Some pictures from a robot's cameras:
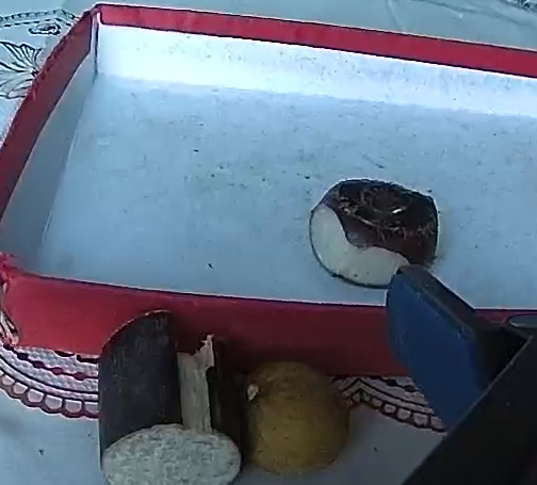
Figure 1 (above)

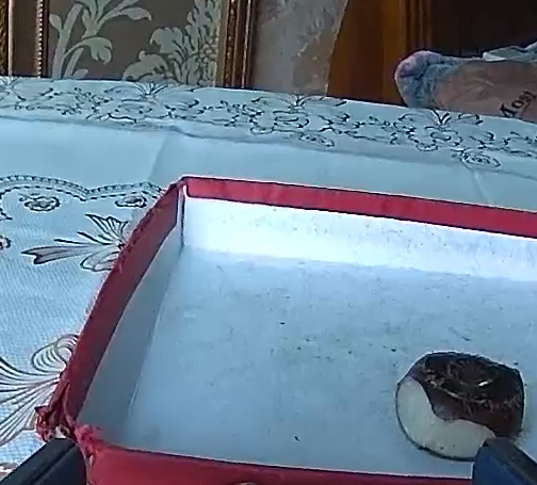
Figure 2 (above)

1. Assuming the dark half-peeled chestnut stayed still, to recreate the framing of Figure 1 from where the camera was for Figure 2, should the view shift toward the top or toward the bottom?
Toward the bottom
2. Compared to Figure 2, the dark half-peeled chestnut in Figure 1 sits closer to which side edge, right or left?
Left
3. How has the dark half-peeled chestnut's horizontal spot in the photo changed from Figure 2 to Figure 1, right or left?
Left
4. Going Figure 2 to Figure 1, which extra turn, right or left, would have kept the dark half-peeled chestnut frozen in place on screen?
Left
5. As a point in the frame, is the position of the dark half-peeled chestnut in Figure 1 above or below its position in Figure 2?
Above
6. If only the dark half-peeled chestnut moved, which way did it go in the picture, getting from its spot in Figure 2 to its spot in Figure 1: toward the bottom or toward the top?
Toward the top
